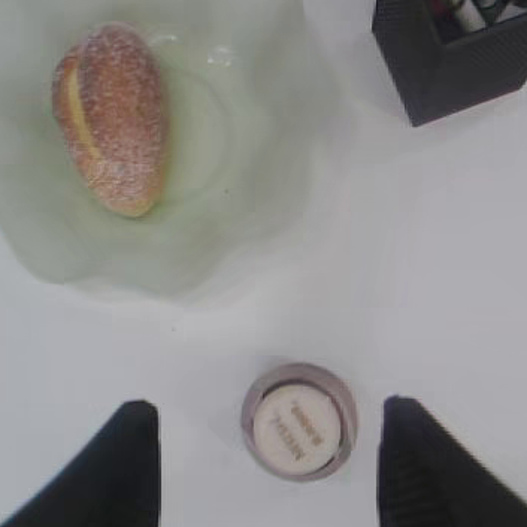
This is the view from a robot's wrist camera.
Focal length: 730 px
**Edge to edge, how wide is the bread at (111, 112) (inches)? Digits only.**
2.3

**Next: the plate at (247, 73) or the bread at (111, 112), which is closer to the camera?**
bread

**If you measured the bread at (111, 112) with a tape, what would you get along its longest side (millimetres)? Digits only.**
99

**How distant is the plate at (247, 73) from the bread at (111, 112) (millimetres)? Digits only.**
104

